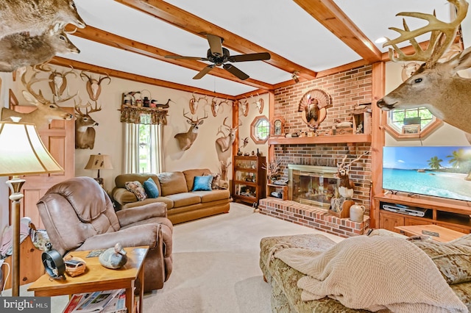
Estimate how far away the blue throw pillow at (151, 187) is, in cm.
383.6
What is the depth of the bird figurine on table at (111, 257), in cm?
141.5
